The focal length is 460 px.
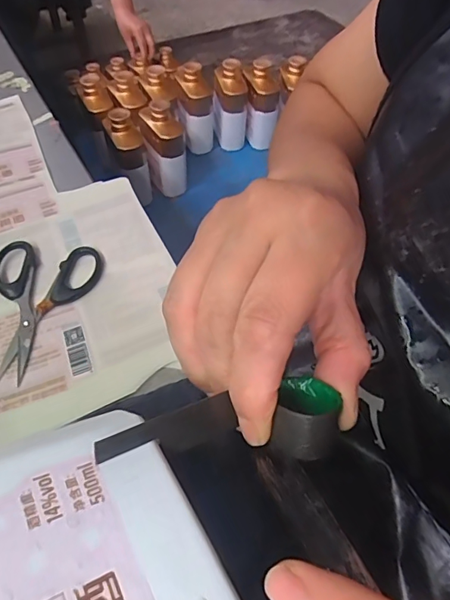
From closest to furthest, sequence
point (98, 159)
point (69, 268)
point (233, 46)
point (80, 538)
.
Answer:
1. point (80, 538)
2. point (69, 268)
3. point (98, 159)
4. point (233, 46)

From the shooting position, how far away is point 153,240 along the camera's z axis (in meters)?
0.376

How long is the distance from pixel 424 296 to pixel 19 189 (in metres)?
0.372

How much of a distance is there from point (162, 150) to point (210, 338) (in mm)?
743

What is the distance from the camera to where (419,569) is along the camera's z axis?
25.2 cm

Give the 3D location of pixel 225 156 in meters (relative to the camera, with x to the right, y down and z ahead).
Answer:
(0.002, -0.325, 1.020)

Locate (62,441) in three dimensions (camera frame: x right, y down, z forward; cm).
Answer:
(-4.7, 4.1, 13.2)

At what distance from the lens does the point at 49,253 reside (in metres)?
0.374

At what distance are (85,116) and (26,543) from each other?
1.412 metres

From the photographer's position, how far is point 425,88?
21.8cm

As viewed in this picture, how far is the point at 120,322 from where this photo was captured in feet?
1.095

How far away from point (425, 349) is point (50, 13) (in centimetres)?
217.7

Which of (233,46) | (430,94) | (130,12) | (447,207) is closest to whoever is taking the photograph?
(447,207)

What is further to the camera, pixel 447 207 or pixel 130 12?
pixel 130 12

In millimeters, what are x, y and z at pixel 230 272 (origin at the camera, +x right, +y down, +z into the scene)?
(2, -9, 155)

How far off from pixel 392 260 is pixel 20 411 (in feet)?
0.802

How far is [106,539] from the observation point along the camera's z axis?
0.386 feet

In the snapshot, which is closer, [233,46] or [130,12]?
[130,12]

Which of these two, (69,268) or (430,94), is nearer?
(430,94)

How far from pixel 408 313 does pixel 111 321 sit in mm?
213

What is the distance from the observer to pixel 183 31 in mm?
2095

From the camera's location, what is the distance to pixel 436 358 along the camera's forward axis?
7.57 inches

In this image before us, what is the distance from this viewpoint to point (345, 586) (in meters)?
0.096
